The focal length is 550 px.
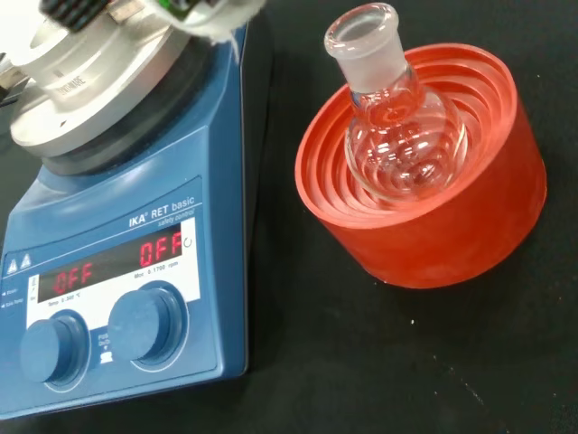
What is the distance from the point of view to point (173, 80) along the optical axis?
0.30 m

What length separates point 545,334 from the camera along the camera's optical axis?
0.19 meters

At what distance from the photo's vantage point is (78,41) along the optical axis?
294 mm

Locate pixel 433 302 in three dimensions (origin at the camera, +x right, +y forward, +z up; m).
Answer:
(0.057, 0.223, -0.034)

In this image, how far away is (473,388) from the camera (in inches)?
7.75

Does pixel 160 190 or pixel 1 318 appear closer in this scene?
pixel 160 190

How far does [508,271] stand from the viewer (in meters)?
0.21

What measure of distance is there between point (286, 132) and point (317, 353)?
15.1cm

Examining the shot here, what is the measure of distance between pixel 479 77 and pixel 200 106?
147mm

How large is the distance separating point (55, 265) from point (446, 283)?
0.21 meters

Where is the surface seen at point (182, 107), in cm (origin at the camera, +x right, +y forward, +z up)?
(-6.0, 30.3, 6.1)

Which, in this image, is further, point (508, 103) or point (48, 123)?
point (48, 123)

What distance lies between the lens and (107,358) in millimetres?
264

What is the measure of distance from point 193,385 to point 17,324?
11.2 centimetres

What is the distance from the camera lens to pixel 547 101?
250 millimetres

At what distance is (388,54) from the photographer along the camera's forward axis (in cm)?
19.2

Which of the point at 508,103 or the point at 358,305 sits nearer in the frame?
the point at 508,103

